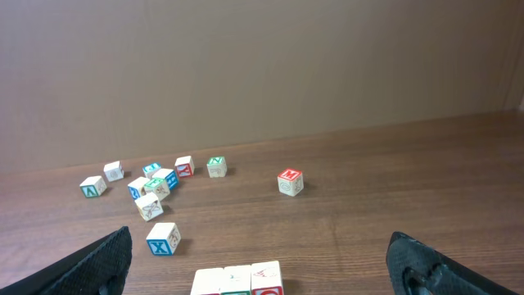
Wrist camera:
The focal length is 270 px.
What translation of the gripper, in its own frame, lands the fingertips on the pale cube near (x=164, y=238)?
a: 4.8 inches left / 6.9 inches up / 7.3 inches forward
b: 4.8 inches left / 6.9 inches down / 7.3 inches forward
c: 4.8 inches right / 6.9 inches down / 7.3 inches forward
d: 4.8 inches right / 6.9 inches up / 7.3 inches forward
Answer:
b
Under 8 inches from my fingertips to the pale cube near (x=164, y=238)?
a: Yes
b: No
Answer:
b
